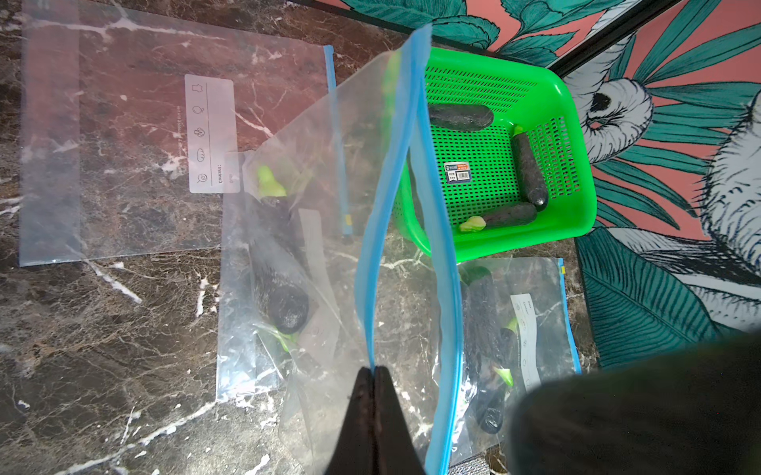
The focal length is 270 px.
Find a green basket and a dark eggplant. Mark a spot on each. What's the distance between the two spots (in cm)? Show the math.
Green basket: at (527, 96), depth: about 49.2 cm
Dark eggplant: at (463, 117), depth: about 45.6 cm
Offset in the image plane: about 14.0 cm
Depth offset = 49.2 - 45.6 = 3.6 cm
Straight-line distance = sqrt(offset in the image plane^2 + depth offset^2) = sqrt(14.0^2 + 3.6^2) = 14.5 cm
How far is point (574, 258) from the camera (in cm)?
56.8
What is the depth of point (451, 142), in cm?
47.4
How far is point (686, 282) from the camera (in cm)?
48.2
